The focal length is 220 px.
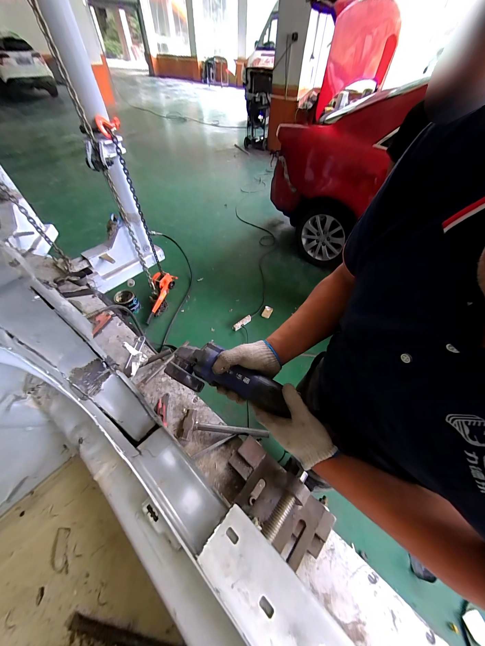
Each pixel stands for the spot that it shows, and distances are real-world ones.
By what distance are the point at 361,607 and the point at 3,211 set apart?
2.830 m

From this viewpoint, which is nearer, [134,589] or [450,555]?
[450,555]

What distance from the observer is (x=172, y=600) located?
27.4 cm

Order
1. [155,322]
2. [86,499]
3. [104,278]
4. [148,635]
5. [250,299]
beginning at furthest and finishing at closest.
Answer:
1. [250,299]
2. [155,322]
3. [104,278]
4. [86,499]
5. [148,635]

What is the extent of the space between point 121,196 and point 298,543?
1.738 meters

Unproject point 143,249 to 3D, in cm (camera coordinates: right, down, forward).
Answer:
(-74.6, -55.0, 161.8)

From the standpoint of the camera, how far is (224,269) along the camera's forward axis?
2162 millimetres

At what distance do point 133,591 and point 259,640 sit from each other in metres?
0.230

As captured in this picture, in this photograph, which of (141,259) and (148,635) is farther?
(141,259)

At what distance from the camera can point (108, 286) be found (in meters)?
1.536

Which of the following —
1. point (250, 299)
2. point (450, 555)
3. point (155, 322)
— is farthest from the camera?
point (250, 299)

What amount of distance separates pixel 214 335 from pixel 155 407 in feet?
2.866

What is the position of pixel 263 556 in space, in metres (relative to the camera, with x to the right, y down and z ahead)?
(0.030, 0.331, 0.304)

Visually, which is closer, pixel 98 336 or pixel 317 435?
pixel 317 435

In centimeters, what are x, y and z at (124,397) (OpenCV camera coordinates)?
(-22.7, 14.3, 41.5)

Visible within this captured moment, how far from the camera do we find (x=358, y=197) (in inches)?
69.81

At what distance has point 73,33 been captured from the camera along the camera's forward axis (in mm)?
1025

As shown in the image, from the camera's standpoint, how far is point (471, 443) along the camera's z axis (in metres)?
0.182

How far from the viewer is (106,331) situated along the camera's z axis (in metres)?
1.093

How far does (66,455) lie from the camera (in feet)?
1.470

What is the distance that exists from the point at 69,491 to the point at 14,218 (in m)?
1.983

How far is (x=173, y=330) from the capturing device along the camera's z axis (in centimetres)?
166.4

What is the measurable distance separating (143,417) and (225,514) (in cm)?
22.0
